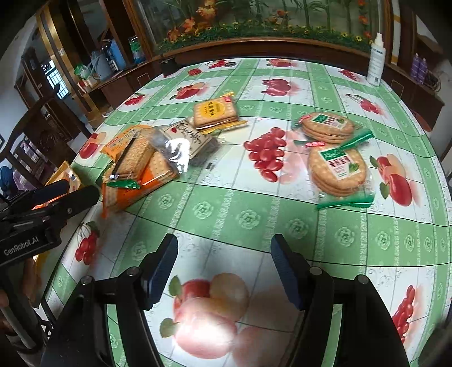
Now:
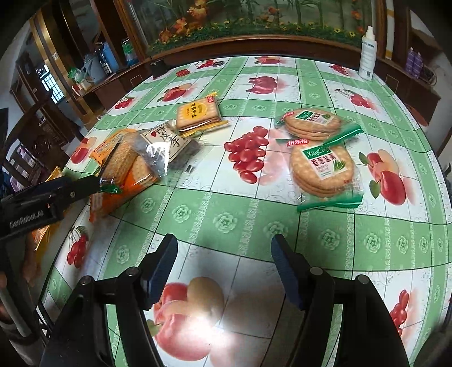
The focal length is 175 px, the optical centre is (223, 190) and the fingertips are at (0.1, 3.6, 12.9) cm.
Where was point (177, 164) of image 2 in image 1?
[197, 161]
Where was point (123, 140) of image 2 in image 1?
[140, 135]
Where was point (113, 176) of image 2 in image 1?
[130, 170]
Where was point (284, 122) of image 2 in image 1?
[301, 124]
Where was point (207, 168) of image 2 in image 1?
[227, 166]
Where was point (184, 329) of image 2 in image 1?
[205, 327]
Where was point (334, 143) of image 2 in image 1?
[349, 146]
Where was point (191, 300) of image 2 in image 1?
[213, 297]
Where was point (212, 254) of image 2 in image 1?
[235, 250]
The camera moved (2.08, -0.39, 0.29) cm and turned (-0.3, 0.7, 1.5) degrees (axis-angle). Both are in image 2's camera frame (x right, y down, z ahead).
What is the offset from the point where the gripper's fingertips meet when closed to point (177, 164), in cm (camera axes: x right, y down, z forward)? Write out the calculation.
In image 1: (197, 161)
Lens distortion: too large to triangulate
Estimated depth ~ 21.3 cm
Right of the camera ~ -5.9 cm
Down from the camera ~ -3.3 cm
Offset = (right, down, depth) - fingertips = (-5.9, -3.3, 21.3) - (0.1, 3.6, 12.9) = (-6.0, -6.9, 8.4) cm
Between the fingers? no
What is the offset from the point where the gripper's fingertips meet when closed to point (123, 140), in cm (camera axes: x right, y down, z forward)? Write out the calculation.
In image 1: (140, 135)
Lens distortion: too large to triangulate
Estimated depth ~ 22.1 cm
Right of the camera ~ -14.9 cm
Down from the camera ~ -7.5 cm
Offset = (right, down, depth) - fingertips = (-14.9, -7.5, 22.1) - (0.1, 3.6, 12.9) = (-15.0, -11.1, 9.2) cm
Between the fingers? no
